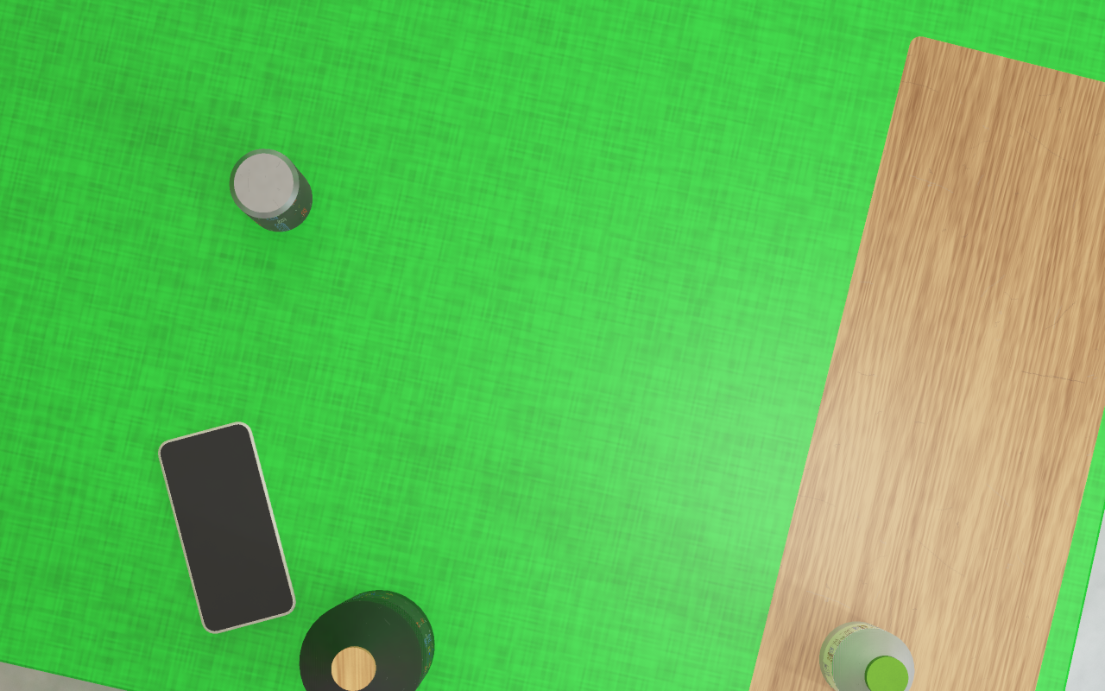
(1) What's the camera depth reading for the phone at pixel (226,527)?
a. 1.61m
b. 2.44m
Solution: b
(2) Estimate the camera's range to the bottle at pixel (865,659).
a. 3.70m
b. 2.26m
Solution: b
(3) Not the pixel distance, the real one: how far is the can at pixel (270,190) from the phone at pixel (226,527)?
a. 0.42m
b. 0.29m
c. 0.62m
d. 0.20m
Solution: b
(4) Roughly how far is the bottle at pixel (865,659) from the surface at (486,666) in the actual scene?
a. 0.74m
b. 0.34m
c. 3.55m
d. 1.62m
Solution: b
(5) distance from camera to the surface at (621,290)?
a. 2.46m
b. 3.68m
Solution: a
(6) Depth to the surface at (241,509), please.
a. 1.53m
b. 2.44m
Solution: b
(7) Could you check if the surface at (372,672) is closer to the camera than 1m?
a. Yes
b. No
Solution: b
